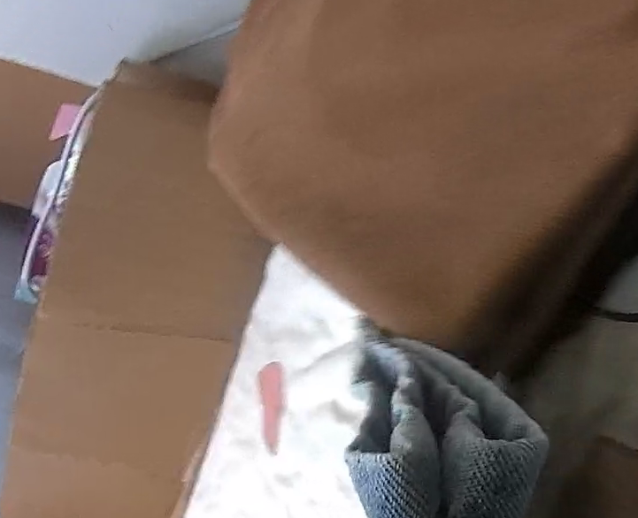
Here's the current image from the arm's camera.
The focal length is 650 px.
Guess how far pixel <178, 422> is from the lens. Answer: Around 27.9 inches.
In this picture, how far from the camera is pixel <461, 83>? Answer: Around 10.4 inches.
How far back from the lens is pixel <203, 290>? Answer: Around 24.5 inches.
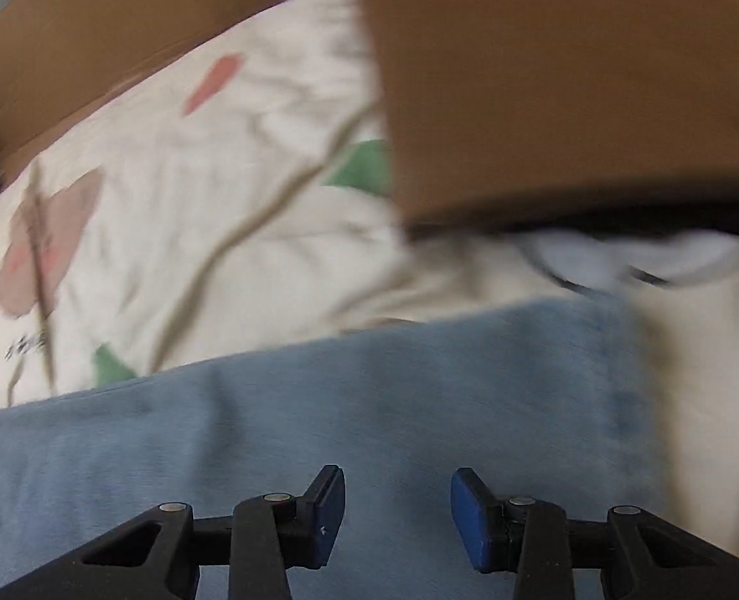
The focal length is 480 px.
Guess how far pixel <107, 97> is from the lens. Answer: Around 22.2 inches.
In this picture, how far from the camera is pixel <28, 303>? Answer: Around 14.5 inches.
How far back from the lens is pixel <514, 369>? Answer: Around 7.3 inches.
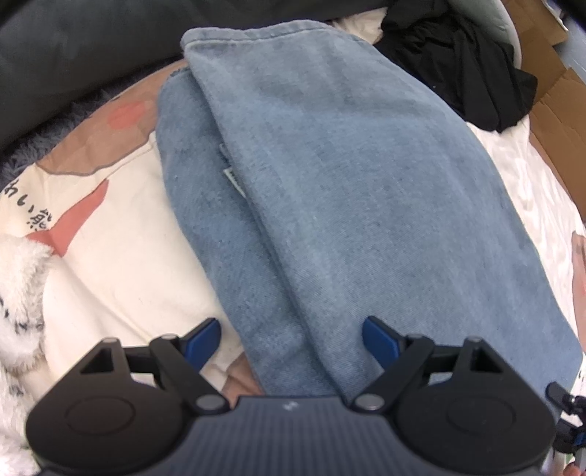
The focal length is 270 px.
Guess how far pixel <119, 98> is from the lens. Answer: Around 7.4 inches.
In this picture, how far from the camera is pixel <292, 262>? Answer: Around 5.3 inches.
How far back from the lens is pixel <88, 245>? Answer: Around 5.9 inches.
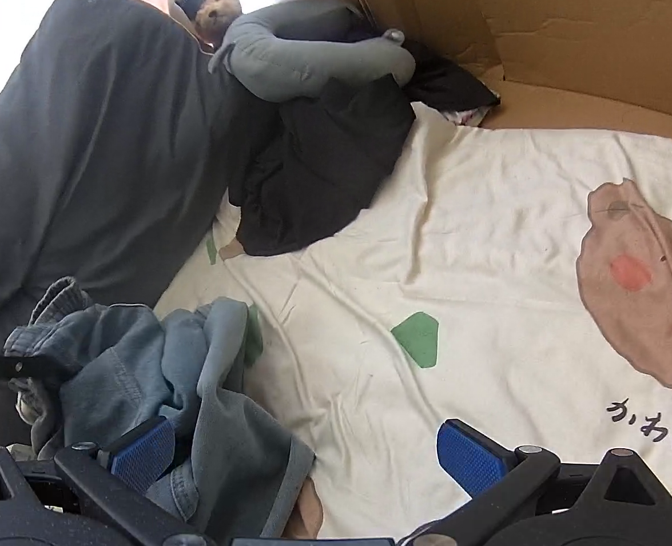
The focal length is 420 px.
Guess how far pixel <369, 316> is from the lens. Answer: Around 15.0 inches.
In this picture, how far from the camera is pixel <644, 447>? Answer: Around 8.1 inches.
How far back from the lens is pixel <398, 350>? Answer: Around 13.7 inches.
